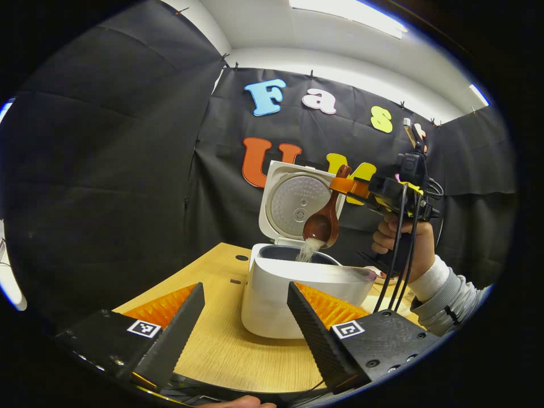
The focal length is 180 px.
1. The rice cooker @ (270,296) vs the point at (288,246): is the first one nearer the camera? Format: JSON
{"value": true}
2. What's the camera depth reading for the point at (188,162) in inches? Format: JSON
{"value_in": 33.0}
3. The point at (141,230) is it farther from camera than the point at (295,225)? Format: JSON
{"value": true}
4. Is it the point at (234,115) or the point at (129,131) that's farther from the camera? Format: JSON
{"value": "point at (234,115)"}
5. What is the distance between the camera and the point at (241,78) in inches? Format: JSON
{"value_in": 36.0}
6. I need the actual distance from the point at (234,115) to the rice cooker @ (270,296), not the on-screen one. Give it in inches. Format: JSON
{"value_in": 40.8}
